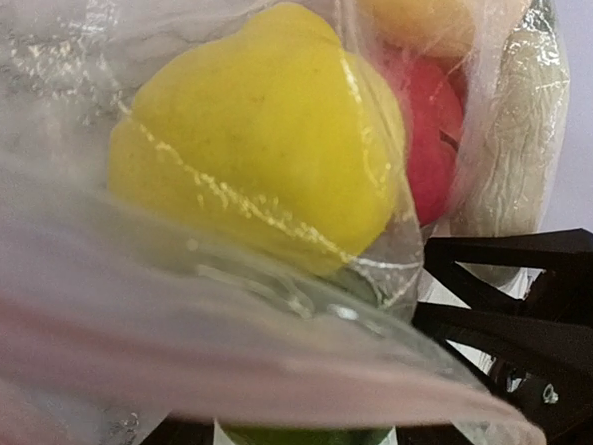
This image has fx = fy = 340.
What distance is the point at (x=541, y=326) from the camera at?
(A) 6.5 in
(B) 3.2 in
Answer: B
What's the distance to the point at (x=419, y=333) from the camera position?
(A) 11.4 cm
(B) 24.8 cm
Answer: A
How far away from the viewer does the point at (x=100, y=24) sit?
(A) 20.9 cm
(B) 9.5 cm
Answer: B
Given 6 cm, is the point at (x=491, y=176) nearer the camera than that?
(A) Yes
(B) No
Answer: B
